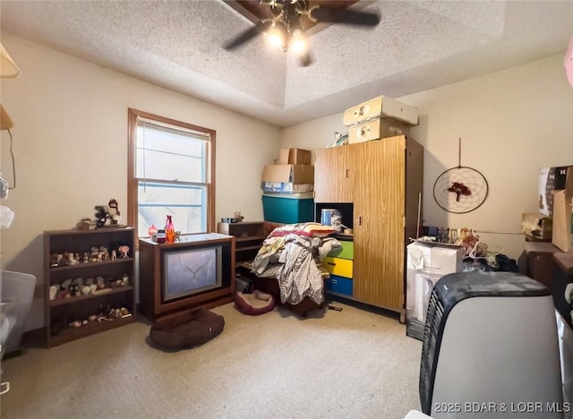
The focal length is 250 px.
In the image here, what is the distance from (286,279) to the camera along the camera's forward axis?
2.47 m

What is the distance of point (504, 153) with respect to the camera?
2.41 m

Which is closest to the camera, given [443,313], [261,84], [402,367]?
[443,313]

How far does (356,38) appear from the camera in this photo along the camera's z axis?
6.91ft

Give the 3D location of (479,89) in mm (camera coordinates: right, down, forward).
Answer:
(1955, -1211, 2520)

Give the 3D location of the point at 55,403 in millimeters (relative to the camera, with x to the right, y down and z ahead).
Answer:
(-1285, 1080, 1386)

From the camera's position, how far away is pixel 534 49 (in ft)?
6.88

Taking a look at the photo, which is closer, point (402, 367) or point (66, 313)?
point (402, 367)

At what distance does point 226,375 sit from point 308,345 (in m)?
0.68

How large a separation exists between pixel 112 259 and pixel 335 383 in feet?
7.05

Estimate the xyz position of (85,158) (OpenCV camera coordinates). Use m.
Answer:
(-1.90, -0.49, 2.35)

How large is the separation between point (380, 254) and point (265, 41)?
7.56ft

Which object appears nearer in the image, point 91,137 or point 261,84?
point 91,137

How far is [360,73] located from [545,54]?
1.55 meters

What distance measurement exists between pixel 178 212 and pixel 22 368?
183cm

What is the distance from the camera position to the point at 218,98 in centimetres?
312

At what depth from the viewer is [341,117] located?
354 cm

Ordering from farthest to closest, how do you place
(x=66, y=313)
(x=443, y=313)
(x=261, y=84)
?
(x=261, y=84), (x=66, y=313), (x=443, y=313)

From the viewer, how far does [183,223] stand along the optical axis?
3.18 m

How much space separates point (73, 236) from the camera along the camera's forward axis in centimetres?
227

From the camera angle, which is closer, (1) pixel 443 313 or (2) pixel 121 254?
(1) pixel 443 313

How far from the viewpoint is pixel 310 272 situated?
246cm

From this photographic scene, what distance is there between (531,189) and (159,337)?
3.47 meters
